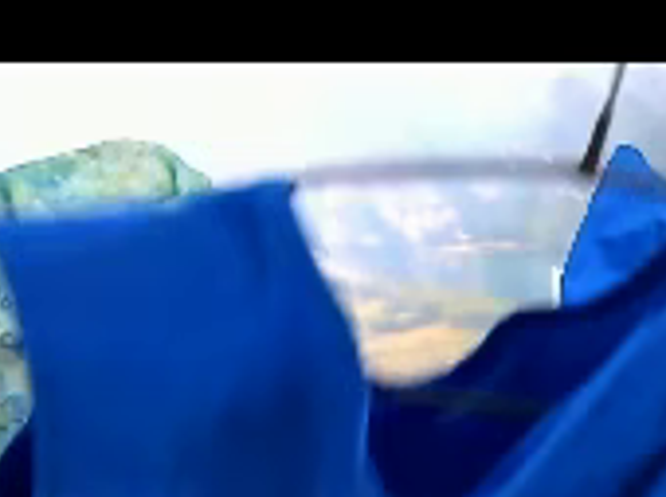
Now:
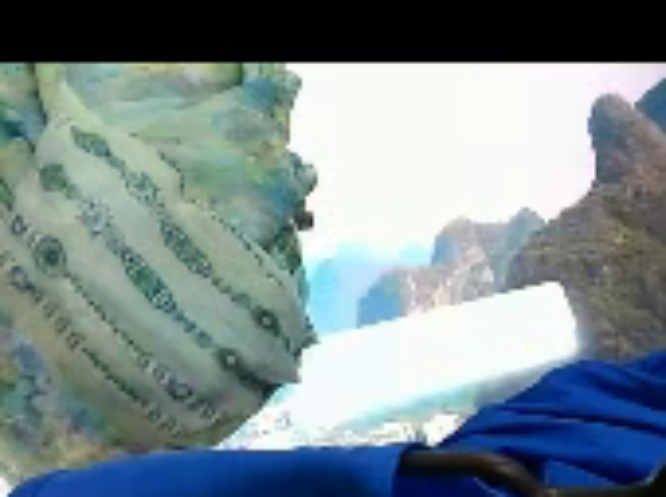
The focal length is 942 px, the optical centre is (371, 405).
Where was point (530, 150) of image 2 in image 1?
[414, 231]
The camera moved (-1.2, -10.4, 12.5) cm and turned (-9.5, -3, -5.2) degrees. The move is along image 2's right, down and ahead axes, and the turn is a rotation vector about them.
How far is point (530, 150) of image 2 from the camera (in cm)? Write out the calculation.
Same point in image 1: (414, 231)
Lens distortion: small
Corrected for the turn = (414, 231) rotated by (9.5, 3, 5.2) degrees = (491, 69)
Disparity in y = 69 - 150 = -81 px
Pixels from centre = 69 - 405 = -336 px
Depth = (focal length · move down - pixels from centre · move ahead) / disparity = (942 · (-10.4) - (-336) · 12.5) / (-81) = (-9796.8 - (-4200)) / (-81) = -5596.8 / (-81) = 69.1 cm
